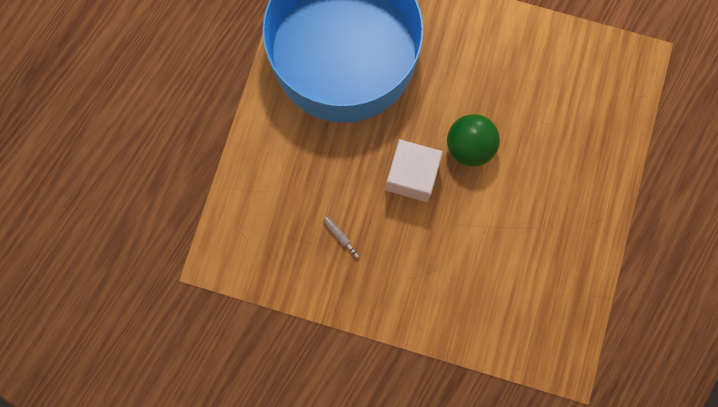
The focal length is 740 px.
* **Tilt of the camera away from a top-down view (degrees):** 10 degrees
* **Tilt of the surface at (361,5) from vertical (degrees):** 90 degrees
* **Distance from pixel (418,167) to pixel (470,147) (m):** 0.04 meters
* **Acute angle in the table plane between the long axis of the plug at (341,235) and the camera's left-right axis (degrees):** 50 degrees
